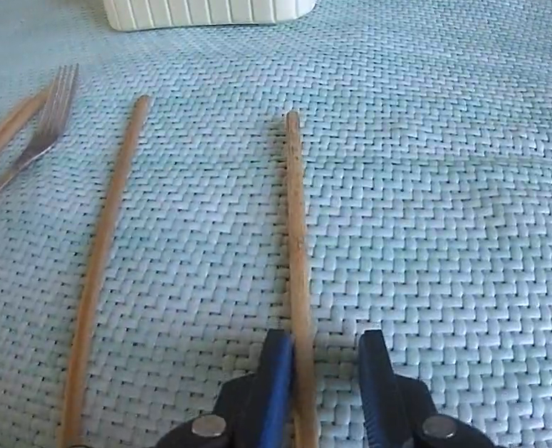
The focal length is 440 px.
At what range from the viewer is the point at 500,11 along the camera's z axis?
0.267 meters

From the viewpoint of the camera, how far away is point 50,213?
0.177 metres

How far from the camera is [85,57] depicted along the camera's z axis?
277 millimetres

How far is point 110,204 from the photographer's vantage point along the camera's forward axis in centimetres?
17.5

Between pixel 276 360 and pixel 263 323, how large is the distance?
0.035 meters

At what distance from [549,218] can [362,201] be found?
7.6cm

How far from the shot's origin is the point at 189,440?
0.069 m

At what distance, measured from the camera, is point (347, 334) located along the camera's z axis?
0.429 ft

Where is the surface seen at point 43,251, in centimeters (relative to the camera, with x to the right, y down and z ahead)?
(-9.8, 1.1, 16.5)

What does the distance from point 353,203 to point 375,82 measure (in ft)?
0.281

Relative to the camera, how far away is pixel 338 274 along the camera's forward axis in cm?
14.5

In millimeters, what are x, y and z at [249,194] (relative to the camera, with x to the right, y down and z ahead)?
(-10, -12, 173)

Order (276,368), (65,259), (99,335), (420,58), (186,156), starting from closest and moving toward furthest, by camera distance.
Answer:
(276,368)
(99,335)
(65,259)
(186,156)
(420,58)

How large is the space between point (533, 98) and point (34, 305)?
25.7 cm

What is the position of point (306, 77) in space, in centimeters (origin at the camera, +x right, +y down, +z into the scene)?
(1.5, -7.7, 22.1)

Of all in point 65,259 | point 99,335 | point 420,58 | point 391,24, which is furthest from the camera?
point 391,24

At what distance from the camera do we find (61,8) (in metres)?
0.367

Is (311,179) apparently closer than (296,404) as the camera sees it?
No

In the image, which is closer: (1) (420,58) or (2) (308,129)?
(2) (308,129)

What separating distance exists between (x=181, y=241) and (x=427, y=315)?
9.1 centimetres

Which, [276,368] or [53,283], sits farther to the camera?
[53,283]

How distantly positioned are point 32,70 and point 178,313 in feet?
0.831

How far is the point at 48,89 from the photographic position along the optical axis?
255 millimetres
